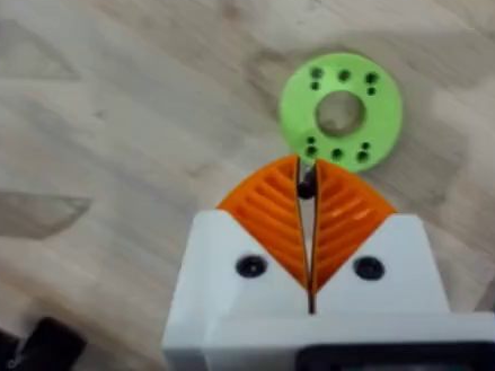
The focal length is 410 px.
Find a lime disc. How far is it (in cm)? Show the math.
Position in the image: (339, 109)
Opposite edges: (280, 107), (400, 117)
Span in the image = sqrt((400 - 280)^2 + (117 - 107)^2) = 120 px
True span ≈ 8.9 cm
Distance from the camera = focal length * true span / span in the image = 410 * 8.9 / 120 = 30.4 cm
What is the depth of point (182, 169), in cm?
33.9
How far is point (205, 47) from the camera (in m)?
0.313
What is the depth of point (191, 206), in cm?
34.6
